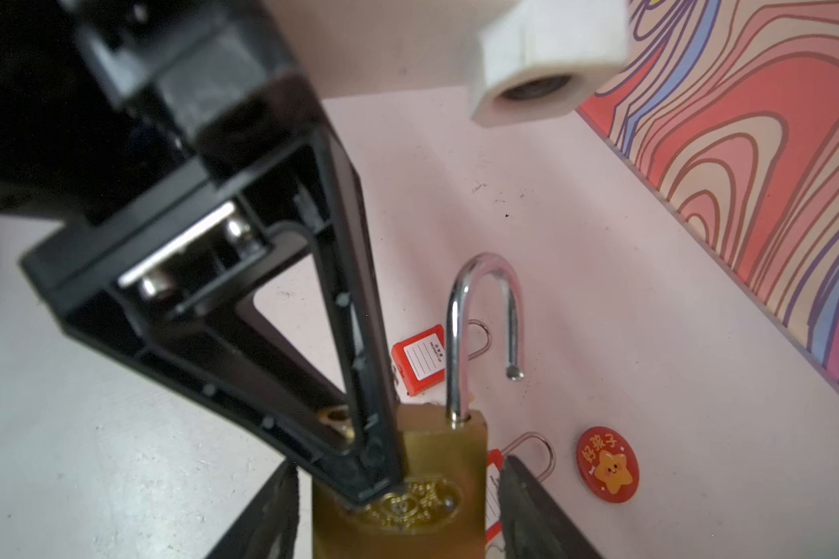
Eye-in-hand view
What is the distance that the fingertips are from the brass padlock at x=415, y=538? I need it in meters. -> 0.017 m
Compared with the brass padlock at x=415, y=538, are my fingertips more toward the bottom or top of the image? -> top
